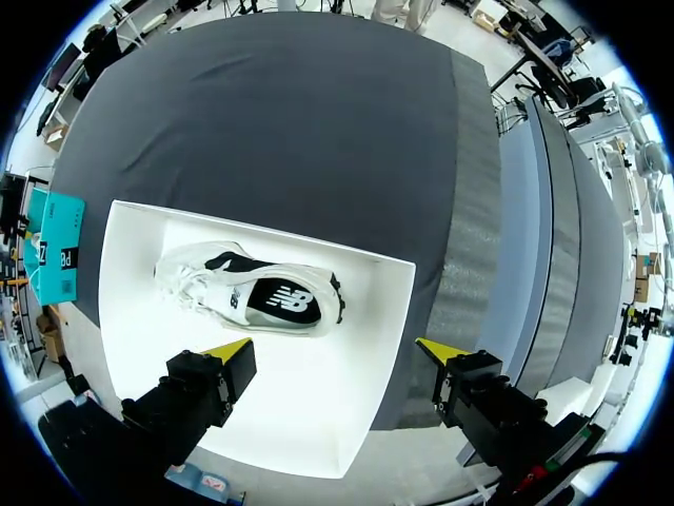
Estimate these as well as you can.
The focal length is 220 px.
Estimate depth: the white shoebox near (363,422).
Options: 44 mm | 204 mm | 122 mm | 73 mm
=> 204 mm
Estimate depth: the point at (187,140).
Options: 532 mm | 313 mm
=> 313 mm
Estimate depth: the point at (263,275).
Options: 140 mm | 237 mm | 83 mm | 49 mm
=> 237 mm
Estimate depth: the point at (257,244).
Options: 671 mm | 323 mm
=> 323 mm
